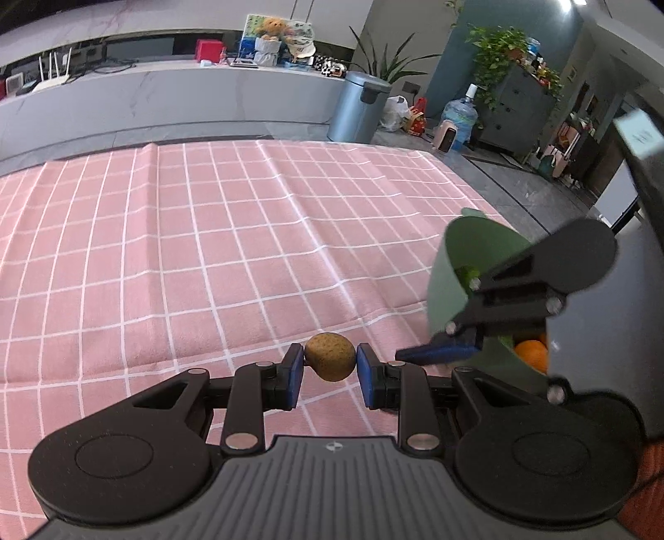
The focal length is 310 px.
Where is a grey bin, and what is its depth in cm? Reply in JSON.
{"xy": [359, 108], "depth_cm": 135.0}
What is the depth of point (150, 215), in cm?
27.0
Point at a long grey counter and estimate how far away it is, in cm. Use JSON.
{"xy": [166, 100], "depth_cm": 113.1}
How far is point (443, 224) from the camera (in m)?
0.423
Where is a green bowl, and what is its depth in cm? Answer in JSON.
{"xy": [465, 261], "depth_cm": 31.5}
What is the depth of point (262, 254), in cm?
28.1
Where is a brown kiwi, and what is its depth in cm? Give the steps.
Location: (331, 356)
Opposite edges: (330, 332), (330, 381)
Span in pixels = 381 - 332 = 49 px
True span ≈ 2.6 cm
Distance = focal length * true span / span in pixels = 310 * 2.6 / 49 = 16.4 cm
